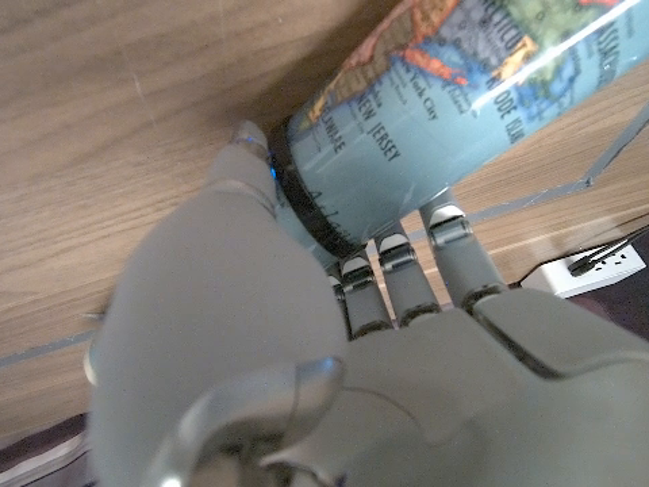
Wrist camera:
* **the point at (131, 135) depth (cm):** 12.8
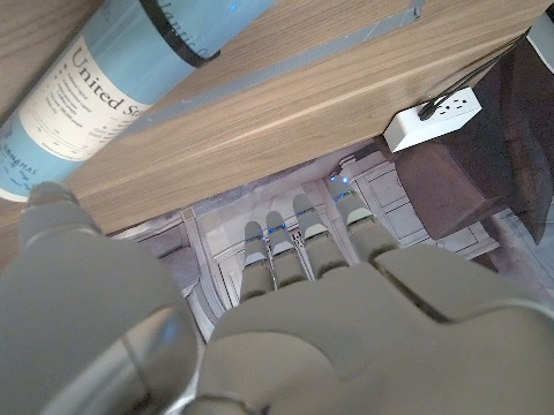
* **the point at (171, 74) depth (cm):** 17.3
